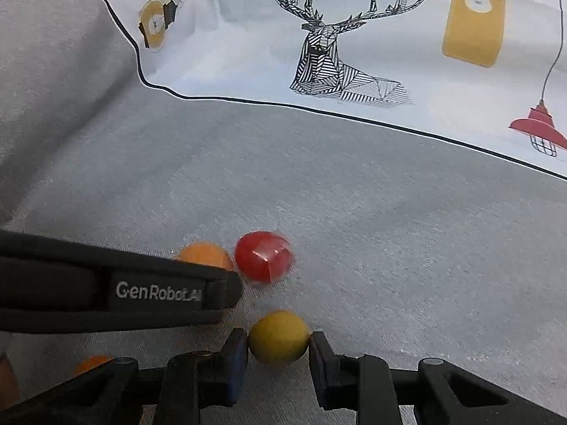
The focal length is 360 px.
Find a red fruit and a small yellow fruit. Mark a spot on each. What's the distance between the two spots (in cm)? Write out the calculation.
Red fruit: at (264, 256), depth ≈ 20.0 cm
Small yellow fruit: at (277, 339), depth ≈ 13.5 cm
Gap in the image plane ≈ 3.3 cm
Depth gap = 20.0 − 13.5 = 6.5 cm
Total distance = √(gap in the image plane² + depth gap²) = √(3.3² + 6.5²) = 7.3 cm
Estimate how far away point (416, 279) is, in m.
0.21
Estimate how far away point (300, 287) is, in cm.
21.1
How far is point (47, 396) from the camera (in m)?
0.07
